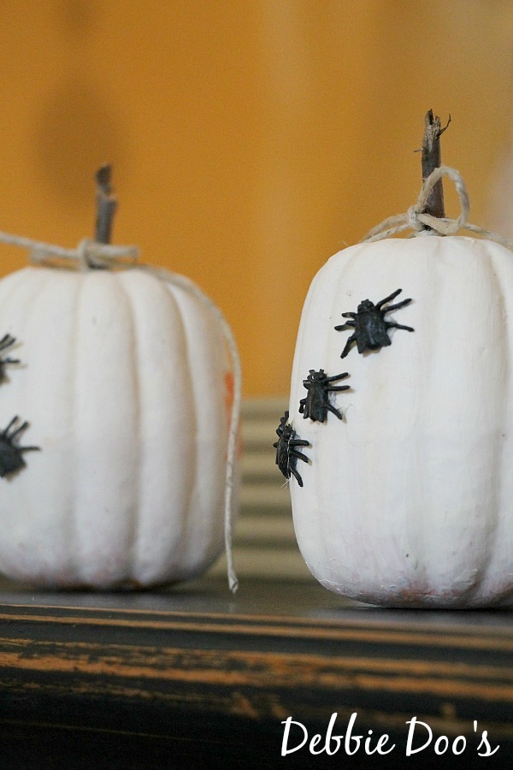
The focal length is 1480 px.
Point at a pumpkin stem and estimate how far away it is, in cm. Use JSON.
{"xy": [433, 162], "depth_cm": 38.5}
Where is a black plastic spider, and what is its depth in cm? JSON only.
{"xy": [371, 324], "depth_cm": 36.3}
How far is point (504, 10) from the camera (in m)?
0.534
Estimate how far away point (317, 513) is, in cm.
37.3
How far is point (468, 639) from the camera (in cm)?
30.6
